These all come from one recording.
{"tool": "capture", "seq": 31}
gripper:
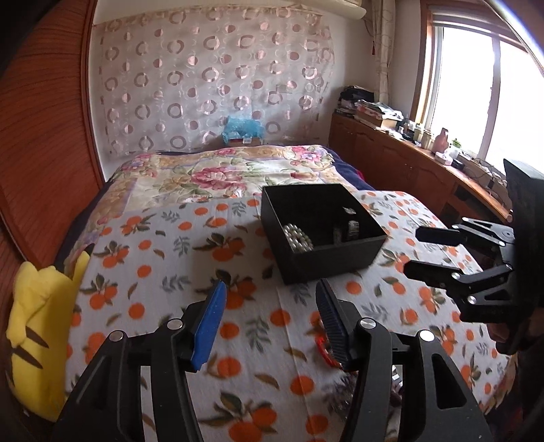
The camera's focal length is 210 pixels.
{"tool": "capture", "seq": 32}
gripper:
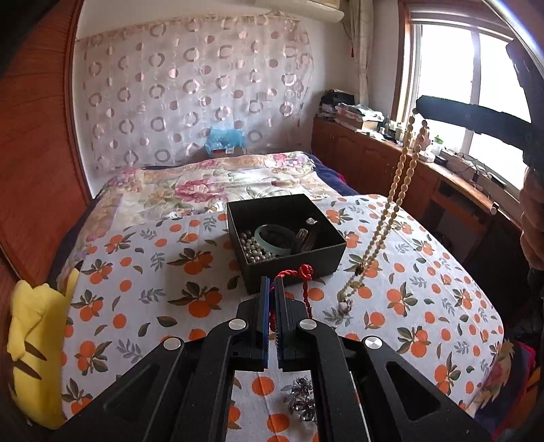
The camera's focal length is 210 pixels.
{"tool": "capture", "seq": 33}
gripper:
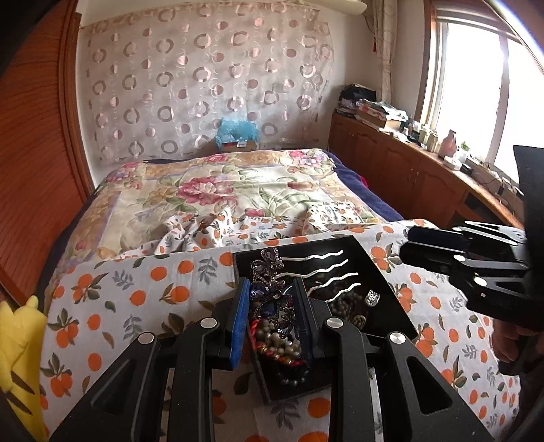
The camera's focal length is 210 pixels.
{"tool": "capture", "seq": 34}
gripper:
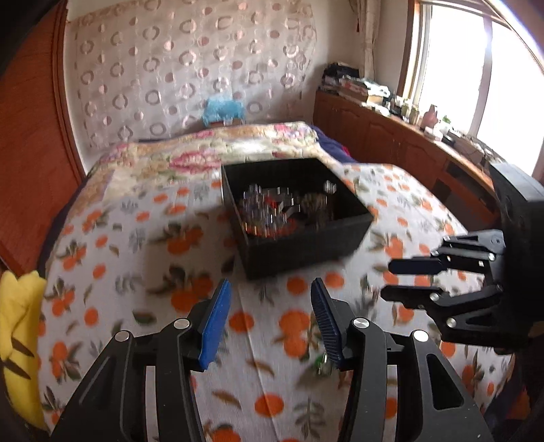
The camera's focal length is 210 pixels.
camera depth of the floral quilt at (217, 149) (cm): 104.3
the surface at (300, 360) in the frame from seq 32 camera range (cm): 6.6
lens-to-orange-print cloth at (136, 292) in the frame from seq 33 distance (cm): 19.6
